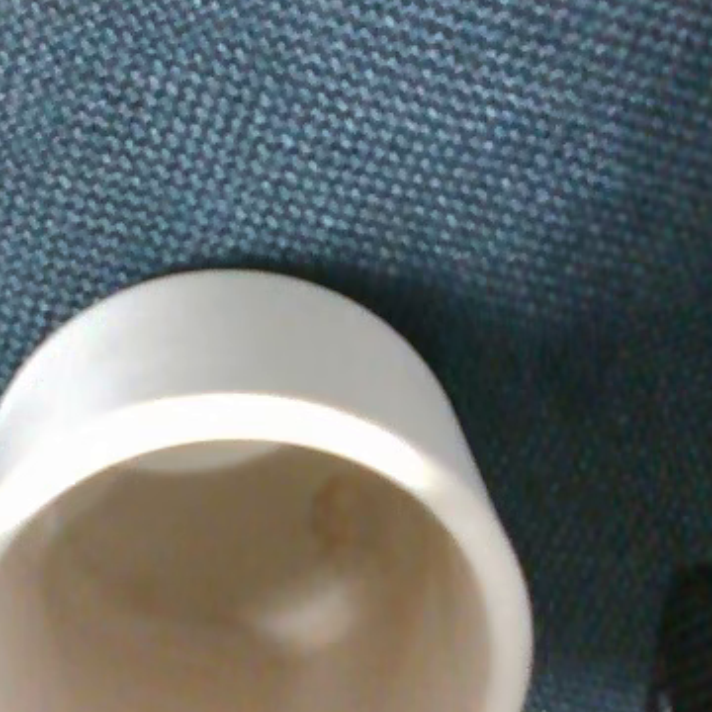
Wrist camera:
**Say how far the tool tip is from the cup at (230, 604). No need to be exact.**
2 centimeters.

